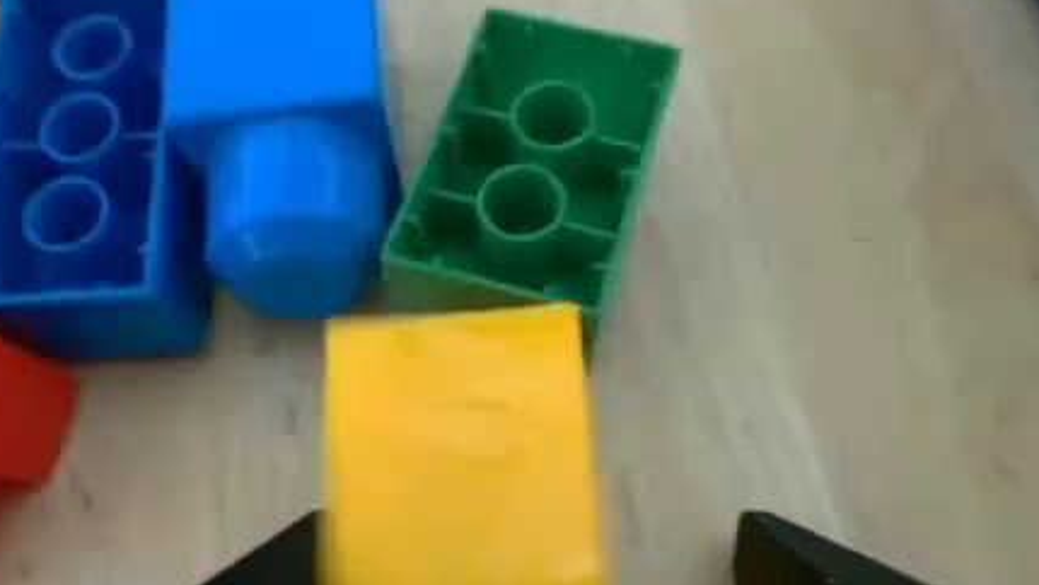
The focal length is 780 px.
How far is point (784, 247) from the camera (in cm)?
12.9
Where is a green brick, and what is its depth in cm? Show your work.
Pixel: (518, 216)
Edges: (432, 149), (637, 205)
Size in the image = sqrt((637 - 432)**2 + (205 - 149)**2) = 213 px
Actual size ~ 3.0 cm
Distance = focal length * actual size / size in the image = 780 * 3.0 / 213 = 11.0 cm
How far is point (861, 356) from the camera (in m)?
0.121
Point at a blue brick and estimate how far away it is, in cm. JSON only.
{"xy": [71, 271], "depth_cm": 11.1}
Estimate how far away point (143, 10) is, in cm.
12.7
